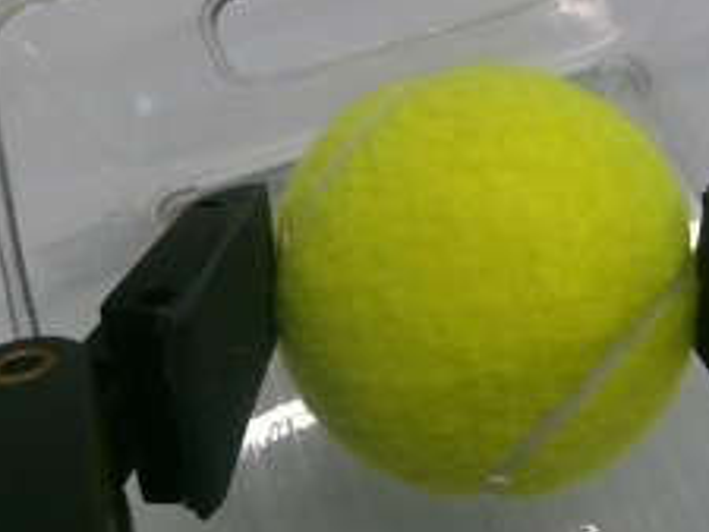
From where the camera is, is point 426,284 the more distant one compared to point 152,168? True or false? false
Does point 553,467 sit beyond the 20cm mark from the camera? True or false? false
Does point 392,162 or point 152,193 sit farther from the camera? That's point 152,193.
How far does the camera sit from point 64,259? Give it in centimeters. About 19.1cm from the camera.
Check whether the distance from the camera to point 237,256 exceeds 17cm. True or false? false
